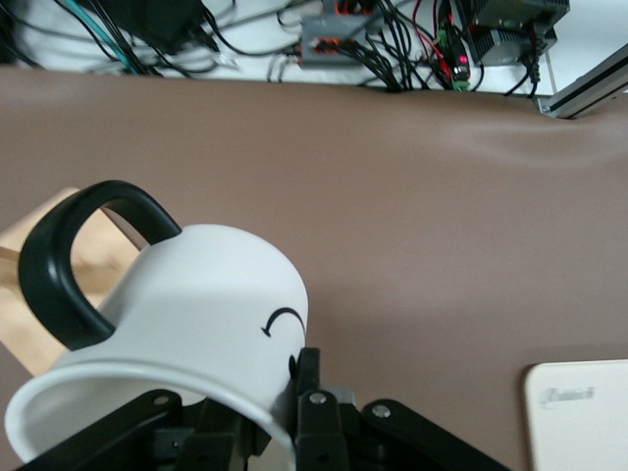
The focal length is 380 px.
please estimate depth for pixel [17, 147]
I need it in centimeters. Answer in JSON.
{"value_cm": 45.1}
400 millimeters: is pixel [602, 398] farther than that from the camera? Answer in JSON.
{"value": true}
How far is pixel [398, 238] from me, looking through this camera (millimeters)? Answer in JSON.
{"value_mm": 529}
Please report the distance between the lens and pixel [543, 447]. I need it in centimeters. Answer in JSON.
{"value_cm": 50.1}
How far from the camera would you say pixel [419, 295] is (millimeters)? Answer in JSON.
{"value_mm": 518}
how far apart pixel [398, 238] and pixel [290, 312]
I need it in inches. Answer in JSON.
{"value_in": 15.3}
